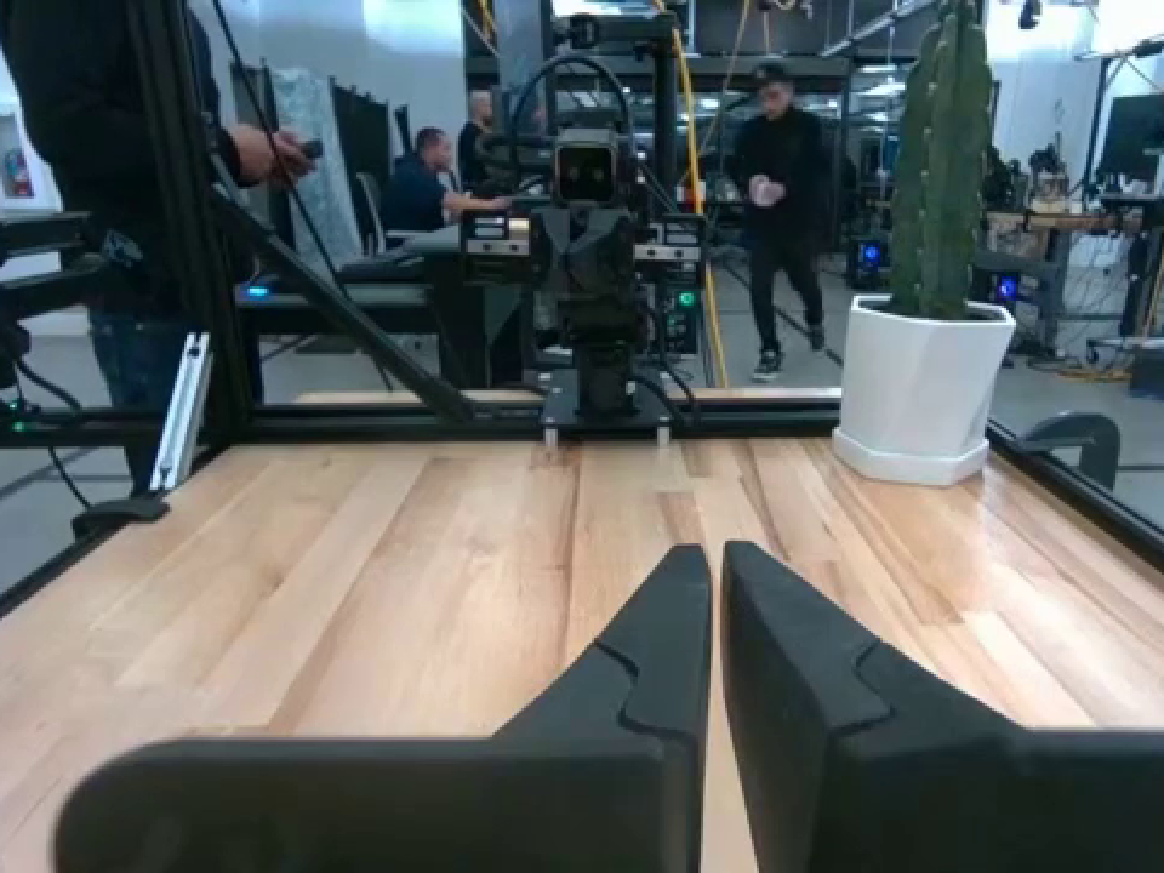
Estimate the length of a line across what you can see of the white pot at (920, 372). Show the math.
Actual span ~ 13.6 cm
Opposite edges: (912, 481), (932, 320)
Span in the image = sqrt((932 - 912)**2 + (481 - 320)**2) = 162 px
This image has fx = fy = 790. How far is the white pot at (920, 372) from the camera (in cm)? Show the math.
Distance = focal length * actual span / span in the image = 790 * 13.6 / 162 = 66.3 cm
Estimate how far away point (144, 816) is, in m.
0.035
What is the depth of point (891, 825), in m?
0.051
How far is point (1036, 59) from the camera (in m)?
5.178
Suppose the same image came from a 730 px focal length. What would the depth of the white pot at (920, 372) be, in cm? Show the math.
Distance = focal length * actual span / span in the image = 730 * 13.6 / 162 = 61.3 cm
